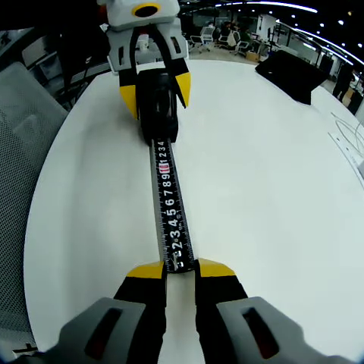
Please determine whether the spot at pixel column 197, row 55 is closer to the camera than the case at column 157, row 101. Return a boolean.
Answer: False
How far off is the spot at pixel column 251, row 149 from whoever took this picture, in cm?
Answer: About 19.9 cm.
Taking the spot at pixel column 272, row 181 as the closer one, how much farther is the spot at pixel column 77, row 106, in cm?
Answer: About 11.7 cm.
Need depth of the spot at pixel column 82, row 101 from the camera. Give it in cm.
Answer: About 30.0 cm.
